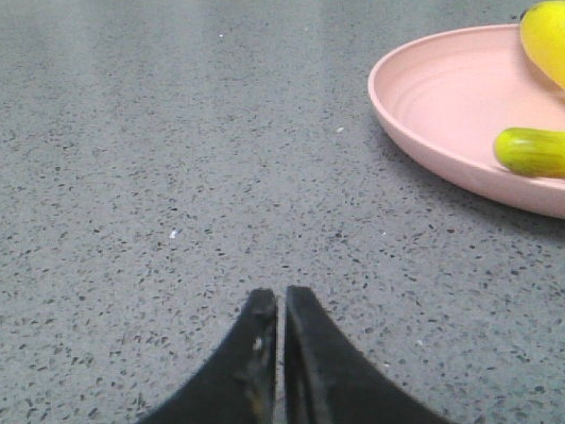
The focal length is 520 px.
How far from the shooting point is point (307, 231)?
22.0 centimetres

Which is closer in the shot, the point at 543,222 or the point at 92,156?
the point at 543,222

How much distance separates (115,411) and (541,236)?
0.558 feet

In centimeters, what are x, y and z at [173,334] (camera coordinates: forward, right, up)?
(17.7, -3.7, -4.1)

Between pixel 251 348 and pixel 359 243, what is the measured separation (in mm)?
133

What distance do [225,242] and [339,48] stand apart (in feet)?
0.840

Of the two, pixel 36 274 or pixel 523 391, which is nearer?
pixel 523 391

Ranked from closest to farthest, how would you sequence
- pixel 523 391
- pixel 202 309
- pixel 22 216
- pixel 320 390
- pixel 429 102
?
pixel 320 390, pixel 523 391, pixel 202 309, pixel 22 216, pixel 429 102

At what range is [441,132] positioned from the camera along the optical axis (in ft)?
0.919

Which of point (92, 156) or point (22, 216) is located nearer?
point (22, 216)

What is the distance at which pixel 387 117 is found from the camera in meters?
0.242

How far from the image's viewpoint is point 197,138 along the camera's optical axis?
294 mm

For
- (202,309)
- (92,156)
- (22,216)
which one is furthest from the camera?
(92,156)

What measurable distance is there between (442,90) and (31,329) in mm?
256

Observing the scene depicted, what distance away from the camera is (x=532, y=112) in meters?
0.299

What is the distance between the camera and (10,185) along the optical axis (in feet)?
0.848

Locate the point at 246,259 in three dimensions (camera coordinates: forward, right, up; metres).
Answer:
(0.207, -0.014, -0.019)

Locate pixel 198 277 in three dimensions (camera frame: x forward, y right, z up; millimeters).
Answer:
(199, -32, -25)

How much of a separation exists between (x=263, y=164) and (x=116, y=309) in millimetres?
112

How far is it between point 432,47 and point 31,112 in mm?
257

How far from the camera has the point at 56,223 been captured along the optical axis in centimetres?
23.1

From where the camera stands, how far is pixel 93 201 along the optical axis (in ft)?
0.802

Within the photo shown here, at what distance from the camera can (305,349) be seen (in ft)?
0.278
